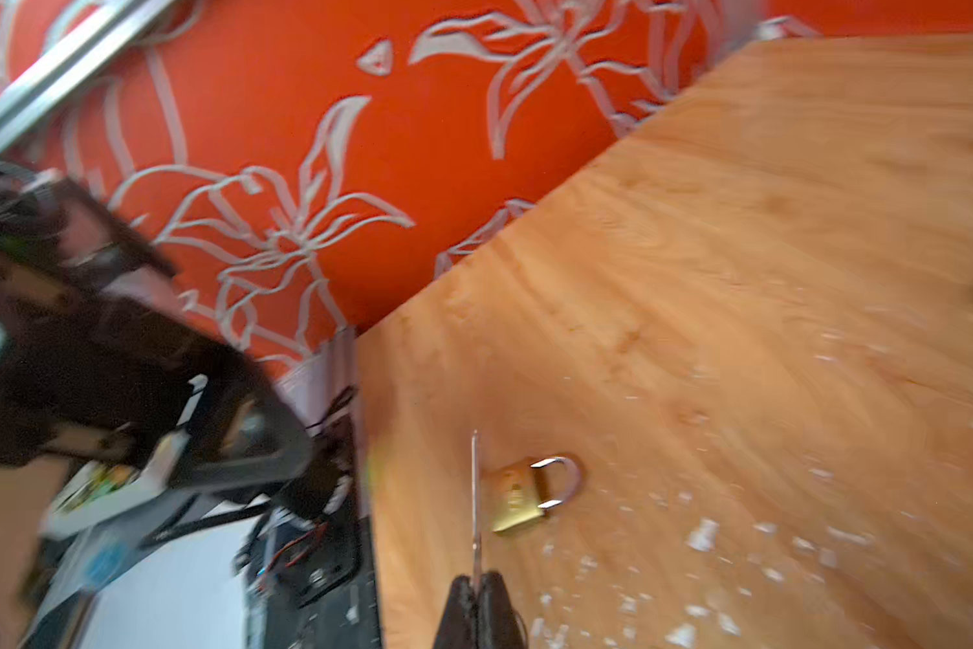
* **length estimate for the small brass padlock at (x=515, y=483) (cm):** 7.1
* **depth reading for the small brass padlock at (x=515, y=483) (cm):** 33.5
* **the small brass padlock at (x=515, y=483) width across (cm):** 4.2
